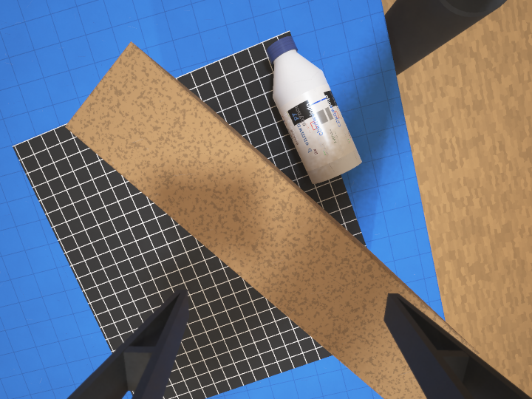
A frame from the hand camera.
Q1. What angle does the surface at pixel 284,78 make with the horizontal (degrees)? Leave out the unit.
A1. 42

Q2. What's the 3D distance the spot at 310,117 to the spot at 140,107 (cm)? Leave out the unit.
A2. 17.8

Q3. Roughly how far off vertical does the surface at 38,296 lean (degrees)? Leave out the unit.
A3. 90

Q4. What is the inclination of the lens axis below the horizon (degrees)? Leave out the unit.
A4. 82

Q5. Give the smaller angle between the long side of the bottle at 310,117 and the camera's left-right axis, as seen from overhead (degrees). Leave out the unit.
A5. 64

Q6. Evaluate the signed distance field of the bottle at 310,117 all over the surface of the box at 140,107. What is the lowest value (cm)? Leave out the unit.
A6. 1.3

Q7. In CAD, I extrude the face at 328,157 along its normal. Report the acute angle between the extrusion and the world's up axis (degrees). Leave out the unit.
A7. 12

